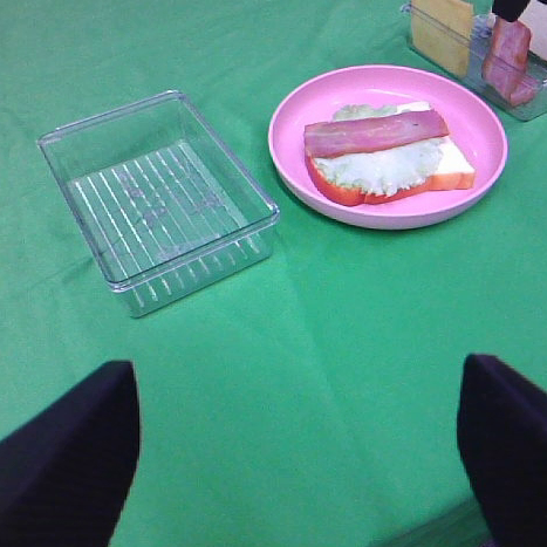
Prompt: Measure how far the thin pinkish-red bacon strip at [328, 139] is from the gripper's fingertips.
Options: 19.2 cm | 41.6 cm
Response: 41.6 cm

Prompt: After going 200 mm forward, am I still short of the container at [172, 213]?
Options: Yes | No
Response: Yes

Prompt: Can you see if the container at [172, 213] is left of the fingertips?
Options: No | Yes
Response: Yes

